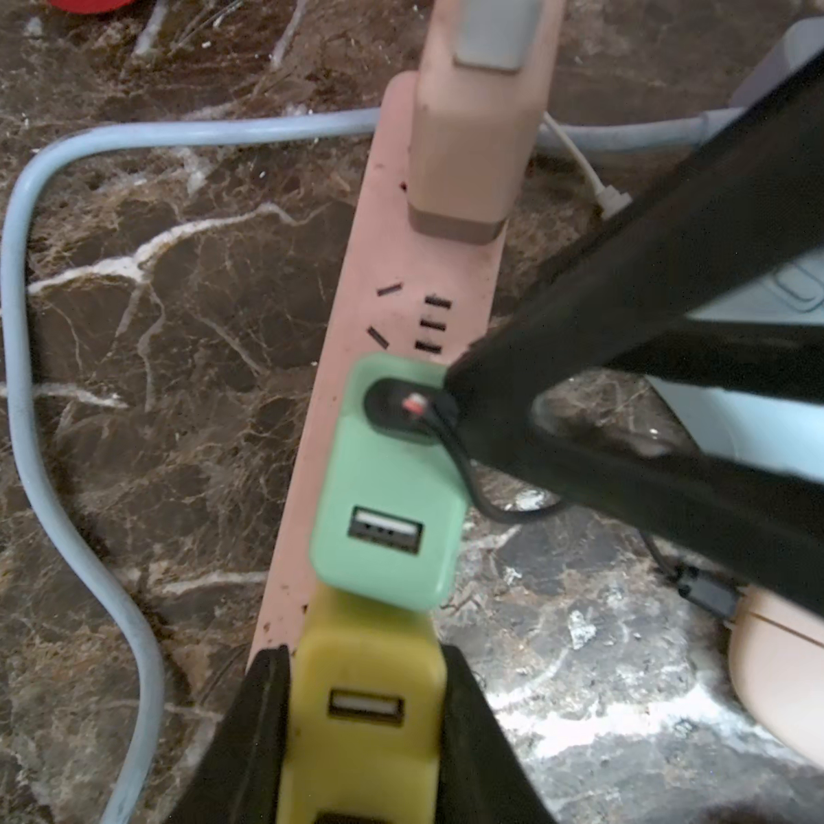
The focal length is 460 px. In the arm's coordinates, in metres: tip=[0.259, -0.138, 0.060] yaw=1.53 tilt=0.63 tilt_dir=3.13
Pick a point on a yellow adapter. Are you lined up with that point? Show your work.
Yellow adapter: pixel (360, 757)
Going straight down, the gripper lands at: (354, 673)
Error right in the image ≈ 0.001 m
Error up in the image ≈ -0.004 m
Image right, in the arm's axes = (cos(yaw), sin(yaw)) = (cos(1.53), sin(1.53)) = (0.041, 0.999)
Image up, in the arm's axes = (-sin(yaw), cos(yaw)) = (-0.999, 0.041)
Move = error right · image right + error up · image up = 0.001 · (0.041, 0.999) + (-0.004) · (-0.999, 0.041) = (0.004, 0.001) m
Target = tip + move = (0.259, -0.138) + (0.004, 0.001) = (0.263, -0.137) m
Length of the move = √(0.004² + 0.001²) = 0.004 m
Lined up (within 0.02 m)? 0.004 < 0.02, so yes
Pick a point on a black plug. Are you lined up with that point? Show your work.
Black plug: pixel (398, 417)
Going straight down, the gripper lands at: (354, 673)
Error right in the image ≈ 0.008 m
Error up in the image ≈ 0.046 m
Image right, in the arm's axes = (cos(yaw), sin(yaw)) = (cos(1.53), sin(1.53)) = (0.041, 0.999)
Image up, in the arm's axes = (-sin(yaw), cos(yaw)) = (-0.999, 0.041)
Move = error right · image right + error up · image up = 0.008 · (0.041, 0.999) + 0.046 · (-0.999, 0.041) = (-0.046, 0.010) m
Target = tip + move = (0.259, -0.138) + (-0.046, 0.010) = (0.213, -0.128) m
Length of the move = √((-0.046)² + 0.010²) = 0.047 m
Lined up (within 0.02 m)? 0.047 ≥ 0.02, so no
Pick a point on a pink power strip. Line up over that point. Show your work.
Pink power strip: pixel (421, 306)
Going straight down, the gripper lands at: (354, 673)
Error right in the image ≈ 0.019 m
Error up in the image ≈ 0.083 m
Image right, in the arm's axes = (cos(yaw), sin(yaw)) = (cos(1.53), sin(1.53)) = (0.041, 0.999)
Image up, in the arm's axes = (-sin(yaw), cos(yaw)) = (-0.999, 0.041)
Move = error right · image right + error up · image up = 0.019 · (0.041, 0.999) + 0.083 · (-0.999, 0.041) = (-0.082, 0.022) m
Target = tip + move = (0.259, -0.138) + (-0.082, 0.022) = (0.177, -0.116) m
Length of the move = √((-0.082)² + 0.022²) = 0.085 m
Lined up before moving (within 0.02 m)? 0.085 ≥ 0.02, so no
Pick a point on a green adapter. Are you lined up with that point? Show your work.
Green adapter: pixel (385, 498)
Going straight down, the gripper lands at: (354, 673)
Error right in the image ≈ 0.006 m
Error up in the image ≈ 0.033 m
Image right, in the arm's axes = (cos(yaw), sin(yaw)) = (cos(1.53), sin(1.53)) = (0.041, 0.999)
Image up, in the arm's axes = (-sin(yaw), cos(yaw)) = (-0.999, 0.041)
Move = error right · image right + error up · image up = 0.006 · (0.041, 0.999) + 0.033 · (-0.999, 0.041) = (-0.033, 0.007) m
Target = tip + move = (0.259, -0.138) + (-0.033, 0.007) = (0.226, -0.131) m
Length of the move = √((-0.033)² + 0.007²) = 0.034 m
Lined up (within 0.02 m)? 0.034 ≥ 0.02, so no
